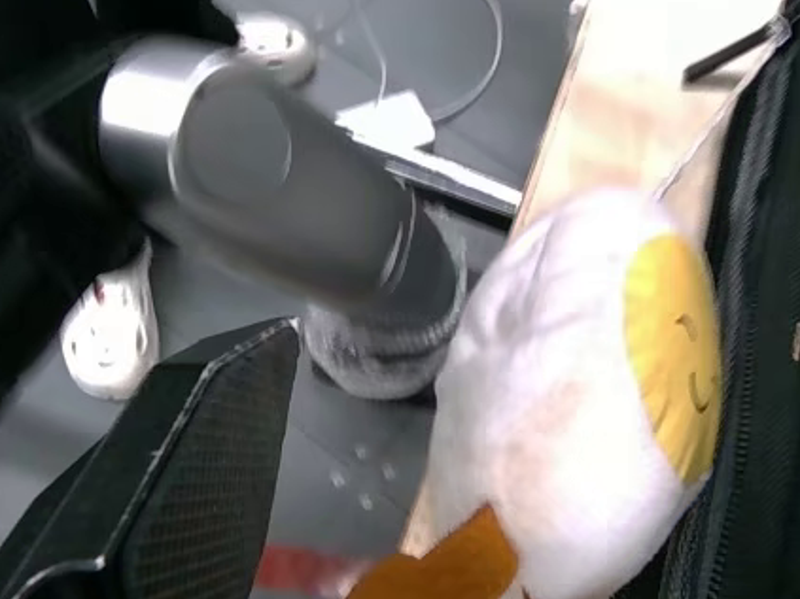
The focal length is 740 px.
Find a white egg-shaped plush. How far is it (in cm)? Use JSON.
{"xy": [581, 380], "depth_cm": 15.1}
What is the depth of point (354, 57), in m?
1.071
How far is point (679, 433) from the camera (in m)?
0.148
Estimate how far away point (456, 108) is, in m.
1.054
